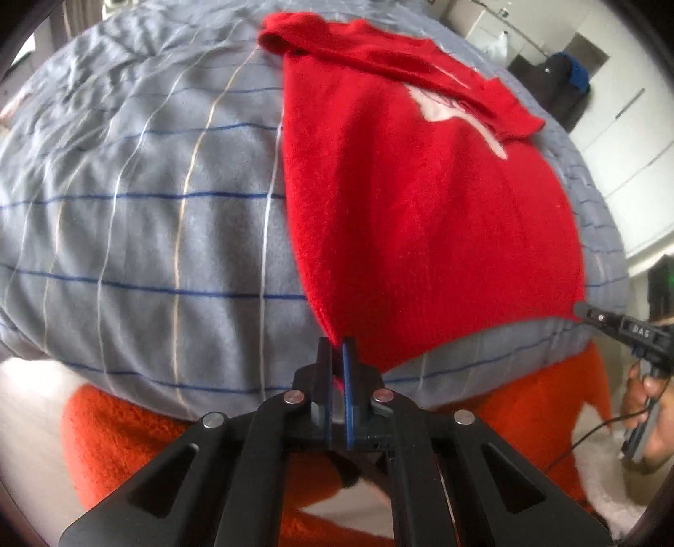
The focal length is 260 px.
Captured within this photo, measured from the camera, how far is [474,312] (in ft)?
0.50

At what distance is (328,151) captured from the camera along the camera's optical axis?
0.474 ft

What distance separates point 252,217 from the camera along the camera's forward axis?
5.23 inches

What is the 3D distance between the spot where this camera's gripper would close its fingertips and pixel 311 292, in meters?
0.03

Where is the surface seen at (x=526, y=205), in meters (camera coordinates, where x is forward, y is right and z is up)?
(0.180, 0.175, 0.065)

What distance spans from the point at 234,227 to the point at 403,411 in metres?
0.12

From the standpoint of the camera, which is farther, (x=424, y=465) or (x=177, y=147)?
(x=177, y=147)

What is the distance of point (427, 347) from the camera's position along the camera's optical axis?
0.467 feet

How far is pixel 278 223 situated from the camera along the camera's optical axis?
13.6cm

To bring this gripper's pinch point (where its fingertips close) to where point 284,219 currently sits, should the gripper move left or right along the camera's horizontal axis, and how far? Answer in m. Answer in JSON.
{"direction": "left", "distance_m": 0.027}

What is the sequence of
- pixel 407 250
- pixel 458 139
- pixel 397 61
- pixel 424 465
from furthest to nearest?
pixel 397 61 > pixel 458 139 > pixel 407 250 > pixel 424 465

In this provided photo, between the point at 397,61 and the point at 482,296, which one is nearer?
the point at 482,296

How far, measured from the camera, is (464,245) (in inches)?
6.15

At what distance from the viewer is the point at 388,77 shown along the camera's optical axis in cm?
19.7

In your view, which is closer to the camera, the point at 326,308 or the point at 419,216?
the point at 326,308

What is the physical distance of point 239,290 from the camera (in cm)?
13.1

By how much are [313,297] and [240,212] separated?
0.06m

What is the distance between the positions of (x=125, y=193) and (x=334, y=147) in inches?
5.30

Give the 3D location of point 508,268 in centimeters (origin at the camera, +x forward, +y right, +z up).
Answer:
(16.1, 13.1, 0.6)

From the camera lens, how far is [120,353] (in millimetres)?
108

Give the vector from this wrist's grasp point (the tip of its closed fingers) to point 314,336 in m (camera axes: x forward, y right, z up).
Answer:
(0.009, -0.011, 0.002)

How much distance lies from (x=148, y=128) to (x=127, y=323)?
134mm

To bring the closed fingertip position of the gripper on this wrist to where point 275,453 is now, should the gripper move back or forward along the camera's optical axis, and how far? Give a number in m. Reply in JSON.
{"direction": "back", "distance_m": 0.078}

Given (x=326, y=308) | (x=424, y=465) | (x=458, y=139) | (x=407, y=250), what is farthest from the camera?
(x=458, y=139)

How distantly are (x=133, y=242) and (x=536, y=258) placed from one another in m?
0.29

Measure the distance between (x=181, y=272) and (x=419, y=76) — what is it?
0.28m

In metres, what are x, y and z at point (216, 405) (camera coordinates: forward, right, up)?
(0.126, -0.069, -0.076)
